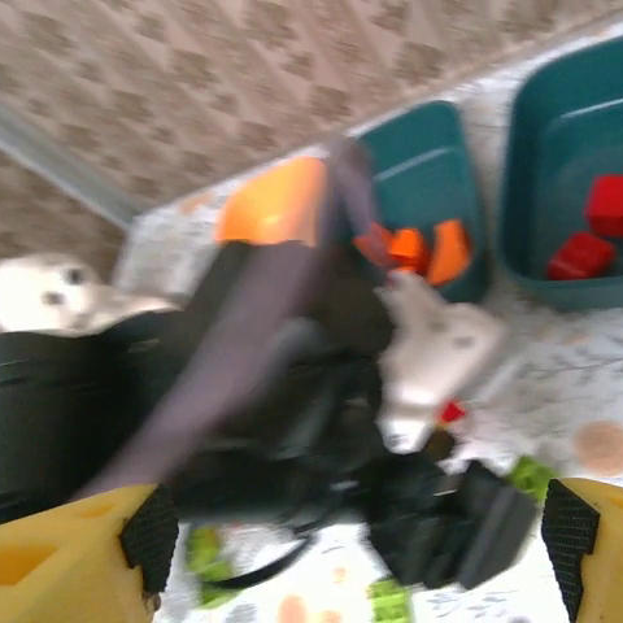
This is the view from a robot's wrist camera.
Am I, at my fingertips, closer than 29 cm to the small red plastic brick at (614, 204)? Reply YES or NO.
NO
